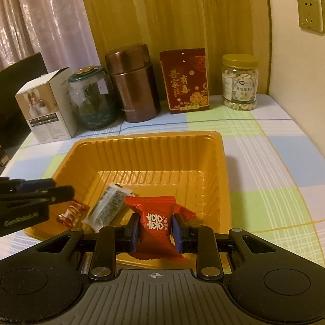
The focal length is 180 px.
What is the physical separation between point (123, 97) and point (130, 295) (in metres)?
0.459

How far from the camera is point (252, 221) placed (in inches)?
9.35

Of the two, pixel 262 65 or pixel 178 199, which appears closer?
pixel 178 199

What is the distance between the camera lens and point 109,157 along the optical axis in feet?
1.132

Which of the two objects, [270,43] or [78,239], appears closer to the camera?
[78,239]

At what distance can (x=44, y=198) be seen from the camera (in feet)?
0.490

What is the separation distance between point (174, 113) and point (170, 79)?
96 mm

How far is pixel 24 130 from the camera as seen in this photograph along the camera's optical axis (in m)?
0.680

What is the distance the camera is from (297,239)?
19.8cm

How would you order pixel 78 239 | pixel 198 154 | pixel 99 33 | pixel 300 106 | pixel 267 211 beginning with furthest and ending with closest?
pixel 99 33, pixel 300 106, pixel 198 154, pixel 267 211, pixel 78 239

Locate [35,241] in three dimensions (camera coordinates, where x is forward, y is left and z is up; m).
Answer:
(0.255, 0.227, -0.139)

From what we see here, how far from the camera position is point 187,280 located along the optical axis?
5.2 cm

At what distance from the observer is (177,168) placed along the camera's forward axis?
32.9 centimetres

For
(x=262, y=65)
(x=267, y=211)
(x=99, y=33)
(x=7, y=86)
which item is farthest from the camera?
(x=7, y=86)

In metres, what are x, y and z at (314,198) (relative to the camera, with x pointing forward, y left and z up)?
(0.236, -0.260, -0.057)

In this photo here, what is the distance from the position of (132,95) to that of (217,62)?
0.266 m

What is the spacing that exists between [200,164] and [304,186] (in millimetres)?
197

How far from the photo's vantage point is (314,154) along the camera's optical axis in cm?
30.5

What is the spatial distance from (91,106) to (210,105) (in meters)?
0.318

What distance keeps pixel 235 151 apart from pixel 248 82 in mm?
198

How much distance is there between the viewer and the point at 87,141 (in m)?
0.339

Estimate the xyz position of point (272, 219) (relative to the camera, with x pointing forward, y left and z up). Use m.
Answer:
(0.232, -0.163, -0.081)
